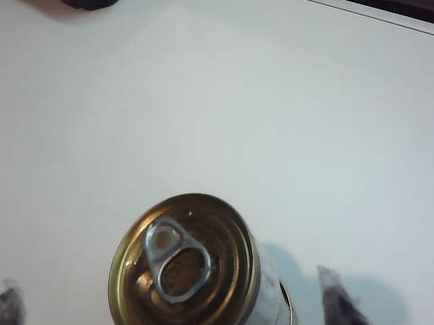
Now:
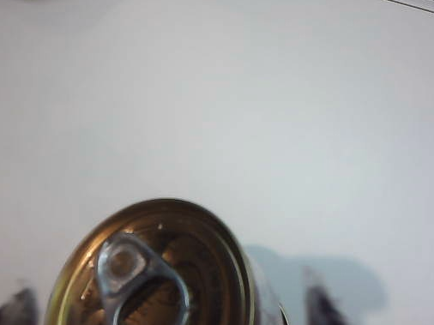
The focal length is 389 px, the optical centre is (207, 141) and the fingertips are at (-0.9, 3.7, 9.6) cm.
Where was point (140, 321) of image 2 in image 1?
[176, 278]
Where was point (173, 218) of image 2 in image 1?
[199, 207]
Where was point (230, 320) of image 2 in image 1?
[239, 275]
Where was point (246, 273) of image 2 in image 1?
[250, 244]
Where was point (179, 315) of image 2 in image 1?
[204, 272]
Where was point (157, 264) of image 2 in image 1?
[188, 239]
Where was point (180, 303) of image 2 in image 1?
[204, 265]
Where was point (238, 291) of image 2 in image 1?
[244, 257]
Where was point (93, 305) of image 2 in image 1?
[142, 268]
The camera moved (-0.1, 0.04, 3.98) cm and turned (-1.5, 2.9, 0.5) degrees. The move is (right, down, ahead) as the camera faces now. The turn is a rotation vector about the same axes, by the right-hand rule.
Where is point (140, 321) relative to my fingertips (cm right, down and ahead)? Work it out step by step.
In image 1: (176, 278)
Lens distortion: small
With the camera's turn undone = (176, 278) rotated by (1.5, -2.9, -0.5) degrees = (158, 268)
Parallax in y = 268 - 321 = -53 px
Pixels from centre = 268 - 141 = 127 px
Depth = (focal length · move down - pixels from centre · move ahead) / parallax = (389 · 0.04 - 127 · 3.98) / (-53) = (15.56 - 505.46) / (-53) = -489.9 / (-53) = 9.2 cm
Right of the camera = (x - centre x) · depth / focal length = (140 - 207) · 9.2 / 389 = -1.6 cm
Down from the camera = (y - centre y) · depth / focal length = (321 - 141) · 9.2 / 389 = 4.3 cm
Offset = (right, down, depth) - fingertips = (-1.6, 4.3, 9.2) - (-0.9, 3.7, 9.6) = (-0.7, 0.6, -0.4) cm
Between the fingers? yes
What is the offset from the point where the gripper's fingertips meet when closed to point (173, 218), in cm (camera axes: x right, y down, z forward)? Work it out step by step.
In image 1: (199, 207)
Lens distortion: small
With the camera's turn undone = (199, 207) rotated by (1.5, -2.9, -0.5) degrees = (180, 197)
Parallax in y = 197 - 218 = -21 px
Pixels from centre = 197 - 141 = 56 px
Depth = (focal length · move down - pixels from centre · move ahead) / parallax = (389 · 0.04 - 56 · 3.98) / (-21) = (15.56 - 222.88) / (-21) = -207.32 / (-21) = 9.9 cm
Right of the camera = (x - centre x) · depth / focal length = (173 - 207) · 9.9 / 389 = -0.9 cm
Down from the camera = (y - centre y) · depth / focal length = (218 - 141) · 9.9 / 389 = 2.0 cm
Offset = (right, down, depth) - fingertips = (-0.9, 2.0, 9.9) - (-0.9, 3.7, 9.6) = (0.0, -1.7, 0.3) cm
Between the fingers? maybe
